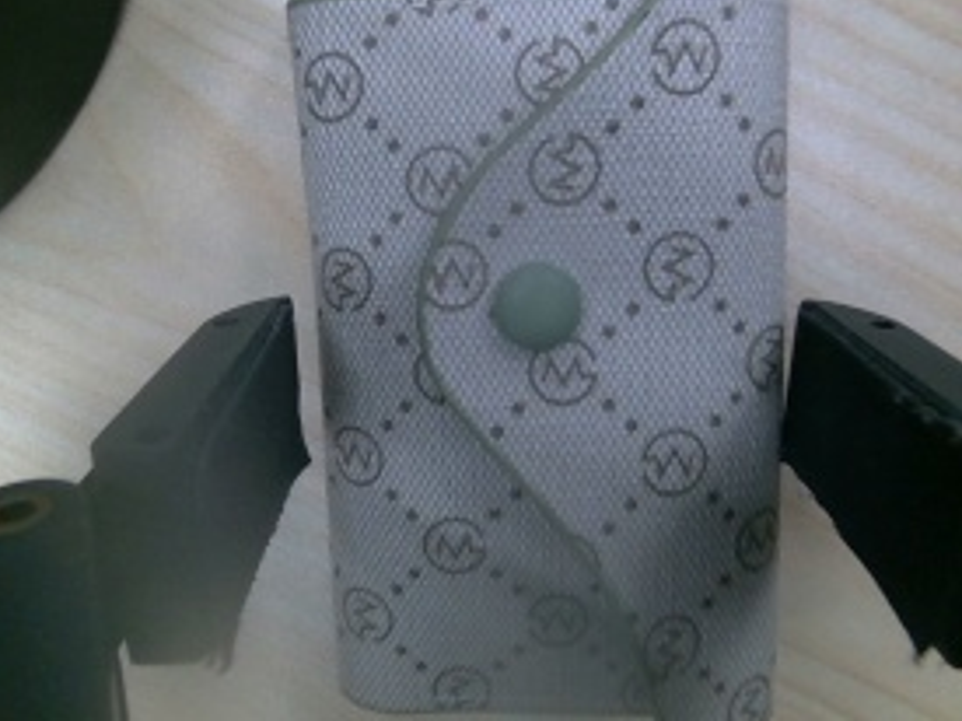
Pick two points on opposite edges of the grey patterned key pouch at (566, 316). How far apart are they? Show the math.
Physical size ≈ 5.9 cm
Edges: (320, 316), (778, 316)
Size in the image = 778 - 320 = 458 px
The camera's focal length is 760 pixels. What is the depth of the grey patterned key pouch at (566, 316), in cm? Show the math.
Distance from the camera = focal length × physical size / size in the image = 760 × 5.9 / 458 = 9.8 cm
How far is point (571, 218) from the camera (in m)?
0.089
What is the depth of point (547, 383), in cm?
9.2
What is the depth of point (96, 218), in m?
0.120
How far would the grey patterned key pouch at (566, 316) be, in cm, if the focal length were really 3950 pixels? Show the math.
Distance from the camera = focal length × physical size / size in the image = 3950 × 5.9 / 458 = 50.9 cm
